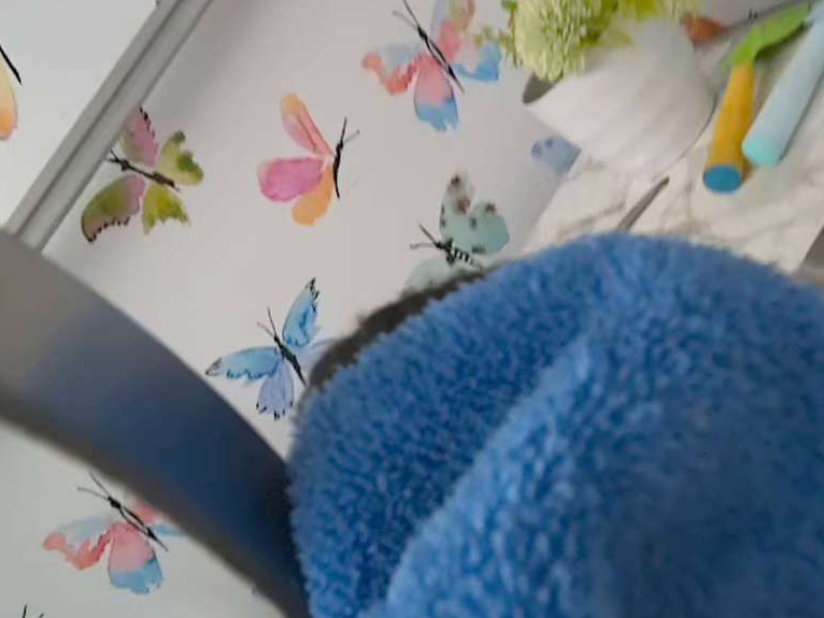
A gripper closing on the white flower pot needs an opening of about 11.0 cm.
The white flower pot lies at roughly 54.3 cm from the camera.
